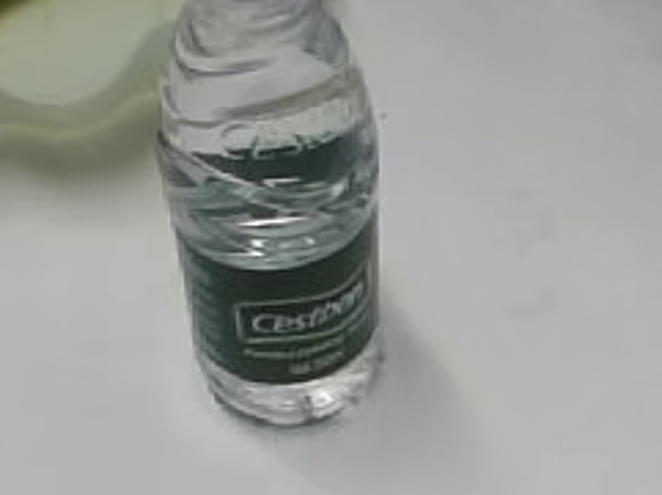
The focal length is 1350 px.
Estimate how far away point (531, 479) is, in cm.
40.5
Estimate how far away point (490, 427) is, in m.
0.416
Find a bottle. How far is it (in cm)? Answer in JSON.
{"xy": [265, 111], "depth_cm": 32.2}
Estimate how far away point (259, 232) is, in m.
0.344
